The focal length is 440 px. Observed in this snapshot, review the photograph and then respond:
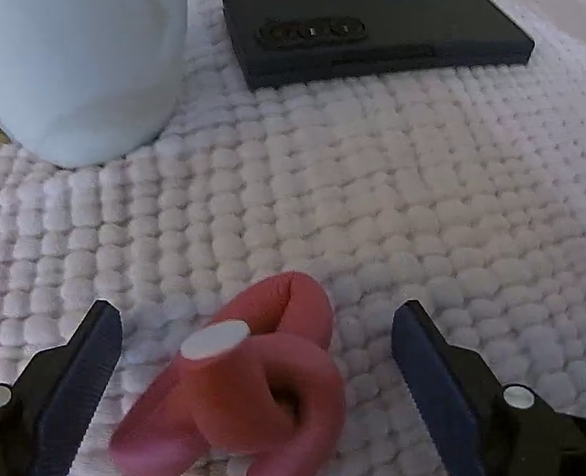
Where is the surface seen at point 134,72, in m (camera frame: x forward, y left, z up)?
(0.121, 0.048, 0.050)

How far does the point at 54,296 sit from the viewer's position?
4.87 inches

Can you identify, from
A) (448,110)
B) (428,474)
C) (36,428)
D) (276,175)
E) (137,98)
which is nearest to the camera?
(36,428)

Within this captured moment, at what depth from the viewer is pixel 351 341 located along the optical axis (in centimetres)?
12.3

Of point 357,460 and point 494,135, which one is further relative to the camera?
point 494,135

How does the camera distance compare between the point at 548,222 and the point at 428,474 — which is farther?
the point at 548,222

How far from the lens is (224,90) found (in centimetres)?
17.6

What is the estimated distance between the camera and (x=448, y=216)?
148 millimetres

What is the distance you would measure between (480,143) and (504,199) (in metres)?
0.029

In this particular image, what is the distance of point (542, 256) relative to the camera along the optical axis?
141 mm

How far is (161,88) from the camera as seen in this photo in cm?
13.9

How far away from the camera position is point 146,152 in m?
0.154

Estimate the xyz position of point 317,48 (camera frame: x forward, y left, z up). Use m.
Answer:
(0.174, -0.011, 0.079)

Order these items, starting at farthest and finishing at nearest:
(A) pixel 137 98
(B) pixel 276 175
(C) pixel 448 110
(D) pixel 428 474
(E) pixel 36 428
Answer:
1. (C) pixel 448 110
2. (B) pixel 276 175
3. (A) pixel 137 98
4. (D) pixel 428 474
5. (E) pixel 36 428

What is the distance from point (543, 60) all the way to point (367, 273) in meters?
0.183

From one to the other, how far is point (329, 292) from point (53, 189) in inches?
4.16

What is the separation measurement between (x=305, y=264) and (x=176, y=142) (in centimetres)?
6.8

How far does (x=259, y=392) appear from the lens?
7.9 centimetres

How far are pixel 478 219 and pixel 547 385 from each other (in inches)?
2.50

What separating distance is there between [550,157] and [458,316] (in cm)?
9.4

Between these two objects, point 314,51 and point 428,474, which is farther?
point 314,51

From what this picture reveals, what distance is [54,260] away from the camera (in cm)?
13.1

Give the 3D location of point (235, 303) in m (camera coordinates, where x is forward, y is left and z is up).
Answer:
(0.114, 0.015, -0.017)
